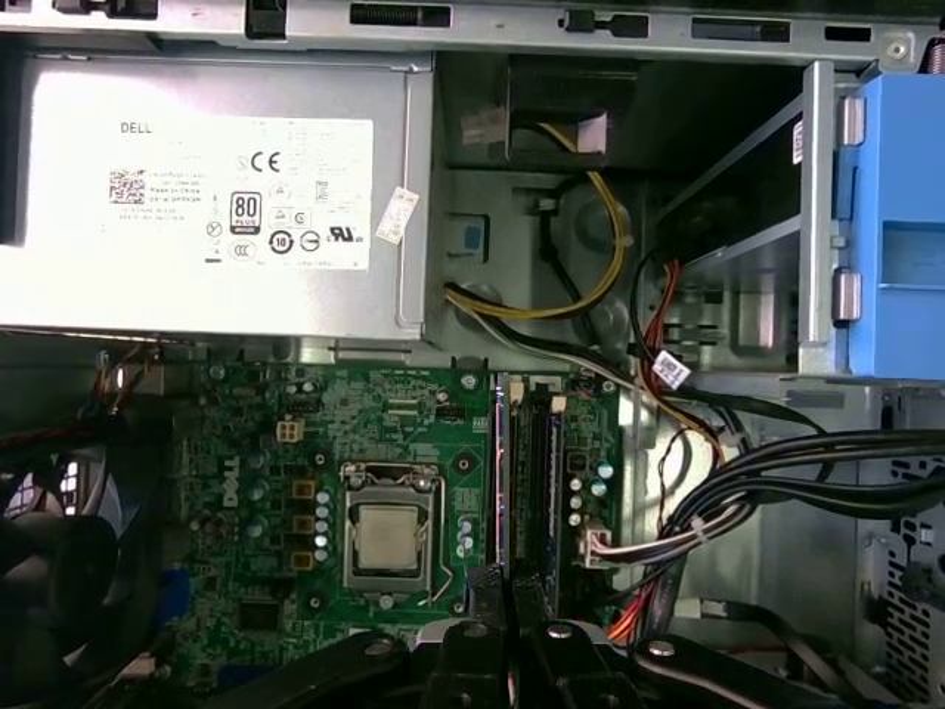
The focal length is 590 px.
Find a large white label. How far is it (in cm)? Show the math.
Position in the image: (244, 192)
Edge pixels: (99, 189), (370, 195)
Size in pixels = sqrt((370 - 99)**2 + (195 - 189)**2) = 271 px
Physical size ~ 7.7 cm
Depth = focal length * physical size / size in pixels = 590 * 7.7 / 271 = 16.8 cm
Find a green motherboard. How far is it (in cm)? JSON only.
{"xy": [253, 474], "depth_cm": 30.4}
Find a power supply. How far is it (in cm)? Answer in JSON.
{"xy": [89, 279], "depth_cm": 16.5}
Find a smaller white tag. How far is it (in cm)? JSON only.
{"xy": [394, 213], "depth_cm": 16.4}
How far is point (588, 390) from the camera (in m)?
0.304
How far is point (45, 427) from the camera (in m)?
0.210
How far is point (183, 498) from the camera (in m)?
0.304
